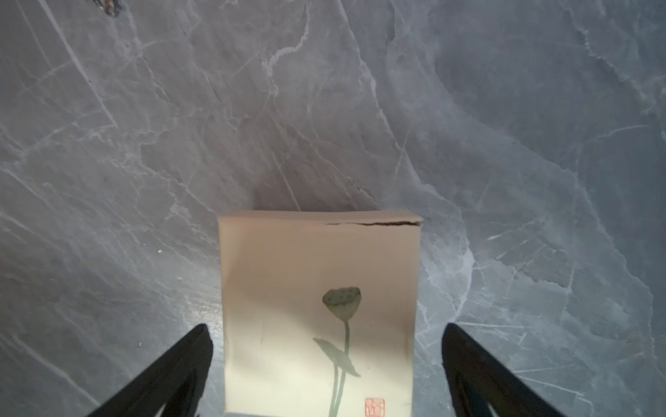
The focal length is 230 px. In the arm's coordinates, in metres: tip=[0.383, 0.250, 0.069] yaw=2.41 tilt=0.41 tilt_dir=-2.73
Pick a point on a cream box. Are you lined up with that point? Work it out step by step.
Cream box: at (317, 259)
Going straight down, the gripper lands at: (324, 324)
Offset right in the image: about -0.003 m
Offset up in the image: about 0.027 m
Image right, in the arm's axes = (cos(yaw), sin(yaw)) = (cos(2.41), sin(2.41)) = (-0.744, 0.668)
Image up, in the arm's axes = (-sin(yaw), cos(yaw)) = (-0.668, -0.744)
Move = offset right * image right + offset up * image up = -0.003 * (-0.744, 0.668) + 0.027 * (-0.668, -0.744) = (-0.016, -0.022) m
New position = tip + move = (0.383, 0.250) + (-0.016, -0.022) = (0.367, 0.228) m
Length of the move = sqrt((-0.016)^2 + (-0.022)^2) = 0.027 m
Lined up (within 0.02 m)? 0.027 >= 0.02, so no
